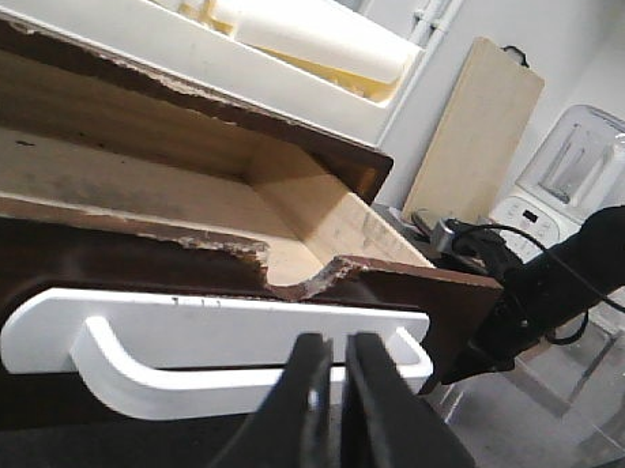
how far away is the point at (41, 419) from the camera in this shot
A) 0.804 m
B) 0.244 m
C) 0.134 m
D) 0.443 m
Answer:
B
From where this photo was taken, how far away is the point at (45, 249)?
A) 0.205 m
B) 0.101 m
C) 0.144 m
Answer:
A
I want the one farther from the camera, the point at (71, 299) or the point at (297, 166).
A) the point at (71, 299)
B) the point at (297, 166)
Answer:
B
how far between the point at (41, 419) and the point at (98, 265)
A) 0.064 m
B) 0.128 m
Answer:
A
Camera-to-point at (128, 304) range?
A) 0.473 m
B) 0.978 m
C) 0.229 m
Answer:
C
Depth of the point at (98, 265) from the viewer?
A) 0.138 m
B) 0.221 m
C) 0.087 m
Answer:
B
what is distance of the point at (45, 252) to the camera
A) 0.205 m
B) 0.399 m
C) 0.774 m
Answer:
A
